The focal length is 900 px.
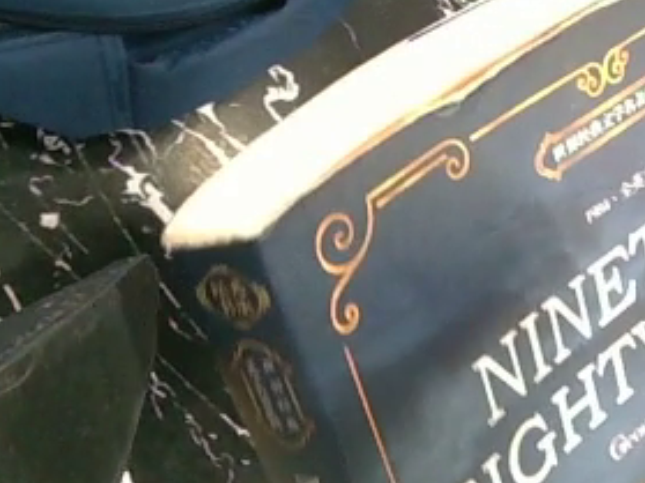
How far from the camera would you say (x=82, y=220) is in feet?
1.152

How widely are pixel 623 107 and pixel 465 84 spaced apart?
3.7 cm

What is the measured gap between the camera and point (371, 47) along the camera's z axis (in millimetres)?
431

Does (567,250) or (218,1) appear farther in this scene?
(218,1)

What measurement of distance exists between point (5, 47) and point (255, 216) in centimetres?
19.7

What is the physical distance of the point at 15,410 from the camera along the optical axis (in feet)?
0.341

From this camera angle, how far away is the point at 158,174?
0.368 m

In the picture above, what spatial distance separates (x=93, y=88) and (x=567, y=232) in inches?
8.05

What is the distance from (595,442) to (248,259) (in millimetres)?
85

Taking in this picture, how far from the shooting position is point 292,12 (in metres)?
0.334

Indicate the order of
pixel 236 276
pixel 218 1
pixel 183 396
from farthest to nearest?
pixel 183 396, pixel 218 1, pixel 236 276

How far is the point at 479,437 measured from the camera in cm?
15.4

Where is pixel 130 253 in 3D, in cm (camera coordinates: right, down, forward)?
(-7.2, 0.4, 35.7)

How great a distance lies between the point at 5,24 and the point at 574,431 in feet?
0.708

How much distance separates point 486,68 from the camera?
137 millimetres

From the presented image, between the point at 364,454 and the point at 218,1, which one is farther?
the point at 218,1

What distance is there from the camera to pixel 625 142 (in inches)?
6.18

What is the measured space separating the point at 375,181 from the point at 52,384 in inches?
1.98

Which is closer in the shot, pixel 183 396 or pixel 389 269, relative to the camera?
pixel 389 269

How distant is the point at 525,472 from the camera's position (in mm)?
162

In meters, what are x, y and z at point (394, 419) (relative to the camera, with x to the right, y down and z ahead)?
(0.011, 0.027, 0.142)

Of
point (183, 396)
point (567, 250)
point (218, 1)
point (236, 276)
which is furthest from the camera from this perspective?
point (183, 396)

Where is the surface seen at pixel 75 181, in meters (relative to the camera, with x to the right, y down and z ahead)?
(-0.092, -0.023, 0.352)
